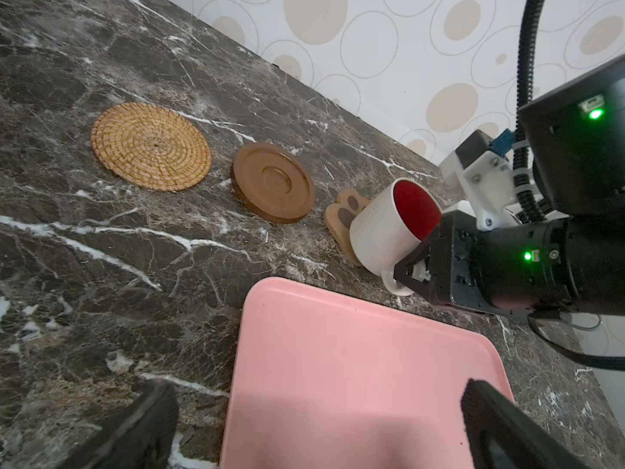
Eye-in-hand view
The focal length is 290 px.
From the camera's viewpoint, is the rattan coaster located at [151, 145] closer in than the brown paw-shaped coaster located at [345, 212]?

yep

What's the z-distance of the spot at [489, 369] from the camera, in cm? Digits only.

40.1

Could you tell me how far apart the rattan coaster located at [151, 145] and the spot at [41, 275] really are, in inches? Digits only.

5.7

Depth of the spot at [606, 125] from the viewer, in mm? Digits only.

126

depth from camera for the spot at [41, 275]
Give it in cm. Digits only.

20.8

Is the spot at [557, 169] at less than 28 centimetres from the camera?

yep

